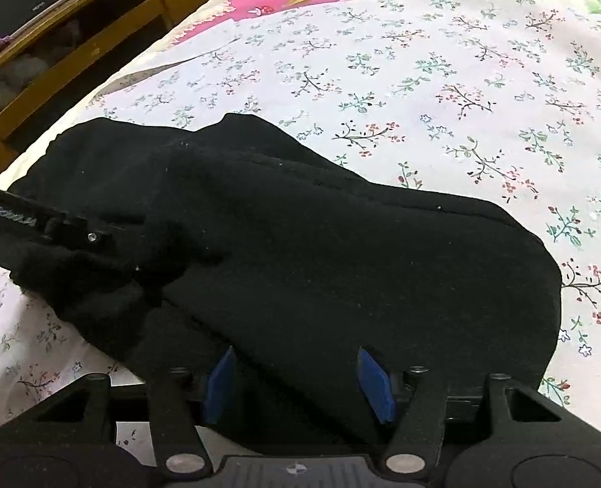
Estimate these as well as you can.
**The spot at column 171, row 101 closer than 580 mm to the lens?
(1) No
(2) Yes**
2

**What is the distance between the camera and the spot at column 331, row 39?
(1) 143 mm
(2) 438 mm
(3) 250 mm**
2

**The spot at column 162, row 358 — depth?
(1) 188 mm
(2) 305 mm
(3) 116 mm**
1

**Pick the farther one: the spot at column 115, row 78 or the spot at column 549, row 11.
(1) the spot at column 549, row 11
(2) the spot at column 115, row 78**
2

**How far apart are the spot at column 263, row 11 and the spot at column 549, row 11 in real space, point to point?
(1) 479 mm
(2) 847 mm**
1

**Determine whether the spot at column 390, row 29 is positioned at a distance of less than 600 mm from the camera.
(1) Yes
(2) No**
1

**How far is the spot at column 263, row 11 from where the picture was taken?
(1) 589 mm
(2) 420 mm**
1

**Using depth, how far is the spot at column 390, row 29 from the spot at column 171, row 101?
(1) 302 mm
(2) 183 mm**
1

